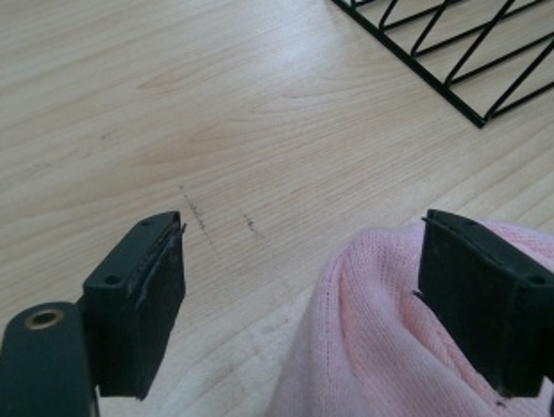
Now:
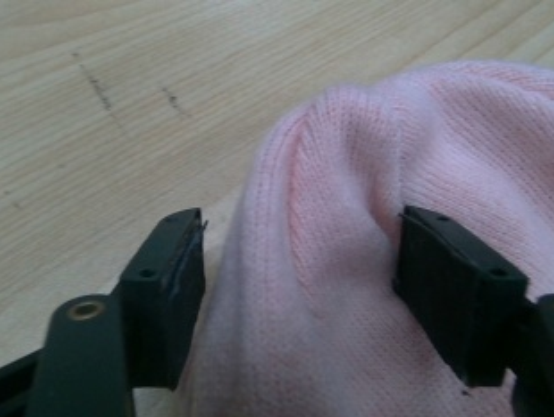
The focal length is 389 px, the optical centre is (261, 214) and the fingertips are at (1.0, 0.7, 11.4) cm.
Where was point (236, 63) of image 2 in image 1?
[299, 197]
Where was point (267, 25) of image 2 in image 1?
[322, 169]
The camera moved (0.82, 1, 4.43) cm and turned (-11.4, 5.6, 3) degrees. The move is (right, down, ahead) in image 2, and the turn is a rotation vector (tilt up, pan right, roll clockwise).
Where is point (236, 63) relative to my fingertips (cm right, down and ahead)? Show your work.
Match in image 1: (299, 197)
Lens distortion: small
Corrected for the turn = (299, 197) rotated by (11.4, -5.6, -3) degrees = (258, 117)
Shift in y = 117 - 63 = 54 px
Pixels from centre = 117 - 214 = -97 px
Depth = (focal length · move down - pixels from centre · move ahead) / shift = (389 · 1 - (-97) · 4.43) / 54 = (389 - (-429.71)) / 54 = 818.71 / 54 = 15.2 cm
Right of the camera = (x - centre x) · depth / focal length = (236 - 261) · 15.2 / 389 = -1.0 cm
Down from the camera = (y - centre y) · depth / focal length = (63 - 214) · 15.2 / 389 = -5.9 cm
From the fingertips = (right, down, depth) - fingertips = (-1.0, -5.9, 15.2) - (1.0, 0.7, 11.4) = (-2.0, -6.6, 3.8) cm
Between the fingers? no
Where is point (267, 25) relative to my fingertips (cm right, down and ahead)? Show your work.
Match in image 1: (322, 169)
Lens distortion: small
Corrected for the turn = (322, 169) rotated by (11.4, -5.6, -3) degrees = (281, 86)
Shift in y = 86 - 25 = 61 px
Pixels from centre = 86 - 214 = -128 px
Depth = (focal length · move down - pixels from centre · move ahead) / shift = (389 · 1 - (-128) · 4.43) / 61 = (389 - (-567.04)) / 61 = 956.04 / 61 = 15.7 cm
Right of the camera = (x - centre x) · depth / focal length = (267 - 261) · 15.7 / 389 = 0.2 cm
Down from the camera = (y - centre y) · depth / focal length = (25 - 214) · 15.7 / 389 = -7.6 cm
From the fingertips = (right, down, depth) - fingertips = (0.2, -7.6, 15.7) - (1.0, 0.7, 11.4) = (-0.8, -8.3, 4.3) cm
Between the fingers? no
